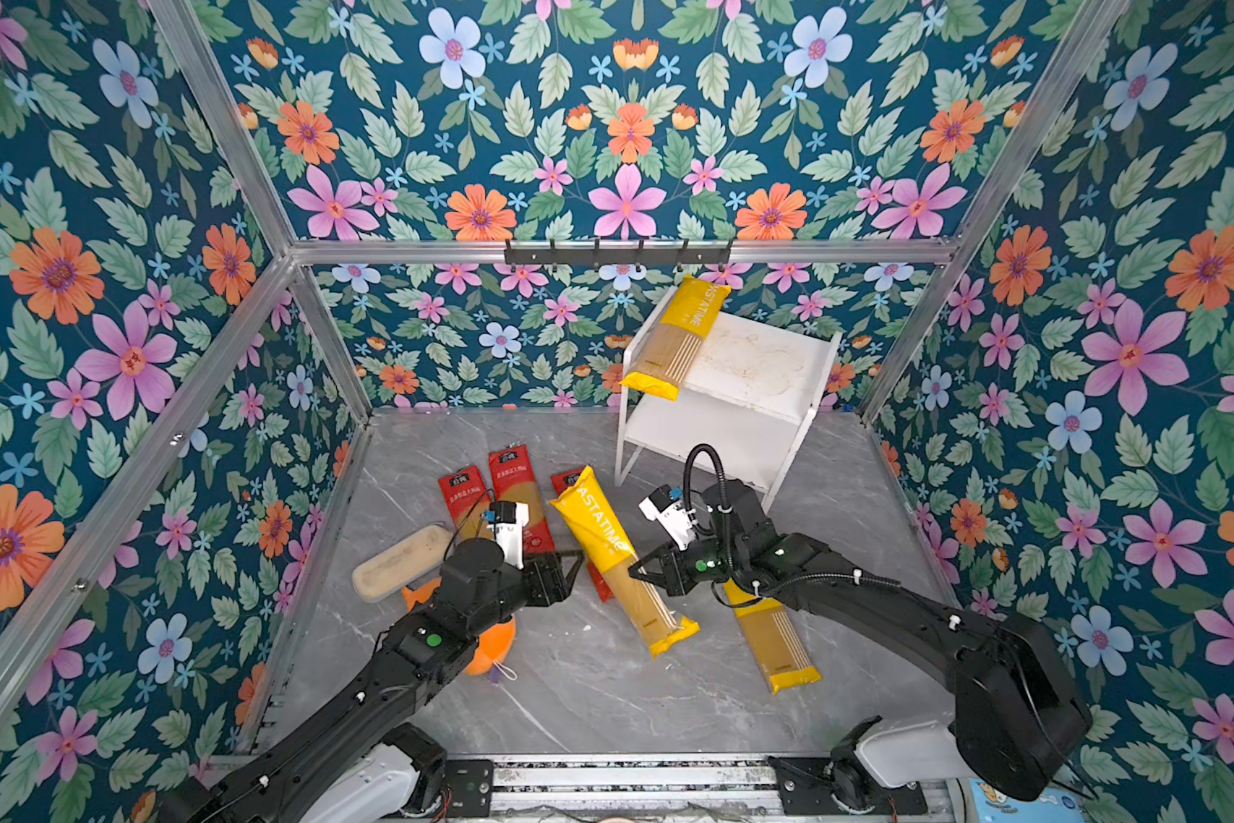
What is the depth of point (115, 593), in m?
0.644
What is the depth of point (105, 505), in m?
0.599
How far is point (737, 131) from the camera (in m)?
0.810
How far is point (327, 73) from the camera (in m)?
0.748
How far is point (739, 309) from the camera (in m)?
1.065
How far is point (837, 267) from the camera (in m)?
0.990
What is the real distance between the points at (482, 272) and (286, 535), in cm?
61.8
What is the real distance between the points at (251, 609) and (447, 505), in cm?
36.6
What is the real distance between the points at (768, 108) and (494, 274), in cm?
52.4
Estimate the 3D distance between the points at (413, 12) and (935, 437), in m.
1.120
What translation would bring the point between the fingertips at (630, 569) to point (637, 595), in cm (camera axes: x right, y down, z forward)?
1.1, 3.8, -0.7
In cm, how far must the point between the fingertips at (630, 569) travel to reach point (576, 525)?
10.8
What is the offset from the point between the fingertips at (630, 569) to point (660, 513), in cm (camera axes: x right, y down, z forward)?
3.9, -9.0, -5.6
